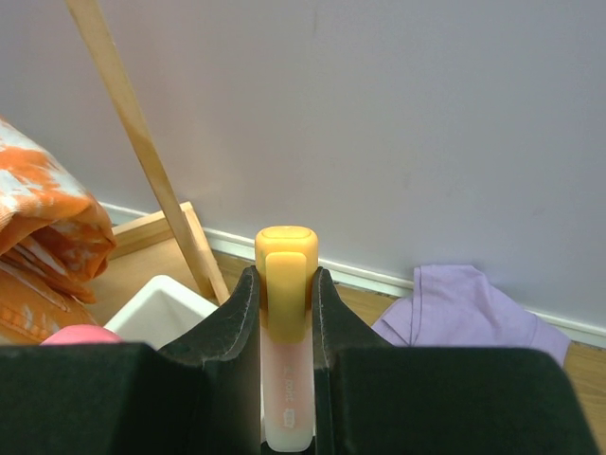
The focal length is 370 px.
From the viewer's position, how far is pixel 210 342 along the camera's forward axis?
80 millimetres

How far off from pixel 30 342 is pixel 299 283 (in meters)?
0.207

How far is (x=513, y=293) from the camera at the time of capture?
1.596ft

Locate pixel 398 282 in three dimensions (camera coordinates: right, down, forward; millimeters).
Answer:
(131, 74, 526)

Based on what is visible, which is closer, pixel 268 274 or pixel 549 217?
pixel 268 274

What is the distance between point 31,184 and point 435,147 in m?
0.324

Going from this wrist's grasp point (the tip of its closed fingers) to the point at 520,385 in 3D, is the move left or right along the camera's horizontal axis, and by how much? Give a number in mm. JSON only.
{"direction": "right", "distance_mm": 25}

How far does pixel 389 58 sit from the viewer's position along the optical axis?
31.2 cm

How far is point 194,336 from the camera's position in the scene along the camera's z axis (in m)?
0.080

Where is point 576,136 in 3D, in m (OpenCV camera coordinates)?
(0.231, -0.079, 0.314)

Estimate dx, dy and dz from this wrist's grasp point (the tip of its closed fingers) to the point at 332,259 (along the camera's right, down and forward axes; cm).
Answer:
(4.6, 2.4, 40.1)

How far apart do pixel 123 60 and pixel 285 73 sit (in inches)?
7.38

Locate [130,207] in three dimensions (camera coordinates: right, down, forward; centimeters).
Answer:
(-29.4, -3.7, 62.0)

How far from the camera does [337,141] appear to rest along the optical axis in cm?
39.2

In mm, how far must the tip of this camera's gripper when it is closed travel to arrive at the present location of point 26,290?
198

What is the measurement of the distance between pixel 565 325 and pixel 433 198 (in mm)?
270

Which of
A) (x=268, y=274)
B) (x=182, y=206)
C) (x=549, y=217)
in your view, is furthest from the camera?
(x=182, y=206)

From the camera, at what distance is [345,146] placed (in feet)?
1.290

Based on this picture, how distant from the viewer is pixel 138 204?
60.7cm

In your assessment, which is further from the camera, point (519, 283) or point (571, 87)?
point (519, 283)

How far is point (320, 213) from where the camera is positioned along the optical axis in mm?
485

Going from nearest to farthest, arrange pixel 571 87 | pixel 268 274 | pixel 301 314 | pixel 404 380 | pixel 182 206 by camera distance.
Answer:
pixel 404 380 < pixel 301 314 < pixel 268 274 < pixel 571 87 < pixel 182 206

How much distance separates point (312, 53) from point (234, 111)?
0.378 feet

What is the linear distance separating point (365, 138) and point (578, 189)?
0.207 meters

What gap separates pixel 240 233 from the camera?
1.891ft

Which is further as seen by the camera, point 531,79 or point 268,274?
point 531,79

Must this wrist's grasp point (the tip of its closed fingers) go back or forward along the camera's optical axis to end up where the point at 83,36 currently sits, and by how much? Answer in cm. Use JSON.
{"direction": "forward", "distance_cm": 8.3}
